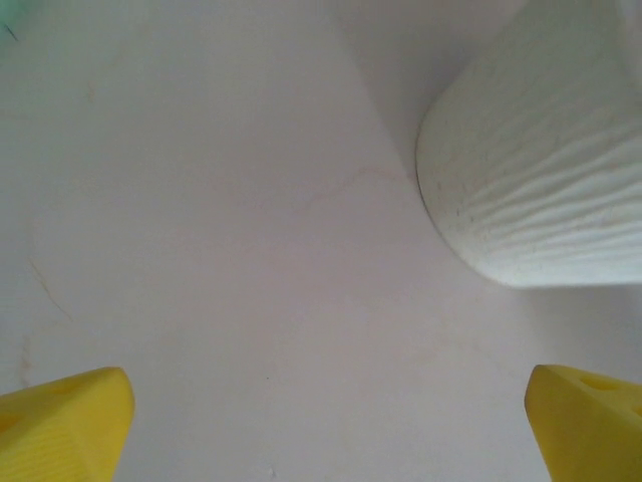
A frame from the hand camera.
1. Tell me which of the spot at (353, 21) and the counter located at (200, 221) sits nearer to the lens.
The counter located at (200, 221)
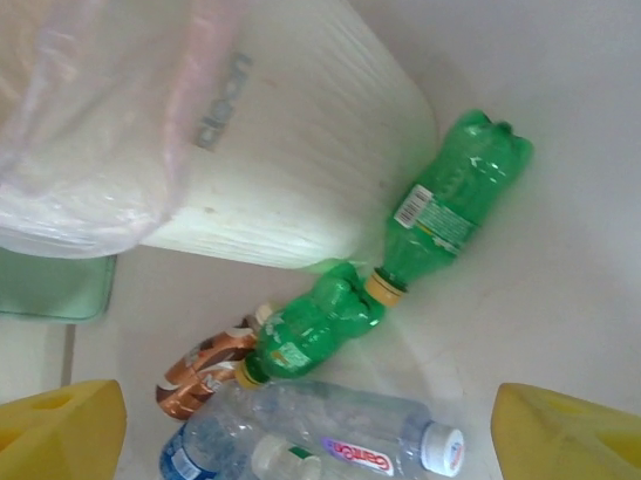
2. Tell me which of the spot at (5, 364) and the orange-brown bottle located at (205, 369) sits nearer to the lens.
The orange-brown bottle located at (205, 369)
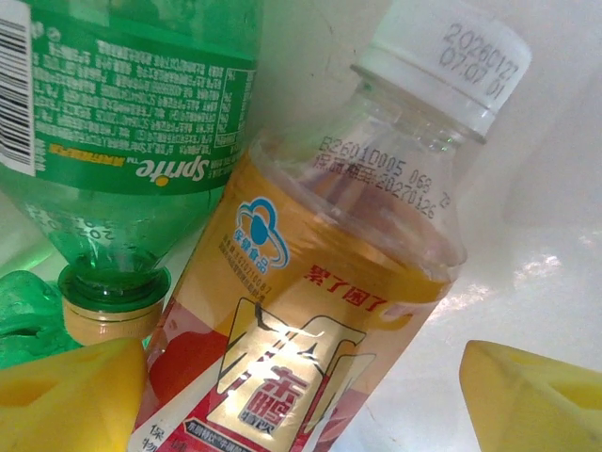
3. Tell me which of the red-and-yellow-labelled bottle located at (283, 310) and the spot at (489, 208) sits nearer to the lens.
The red-and-yellow-labelled bottle located at (283, 310)
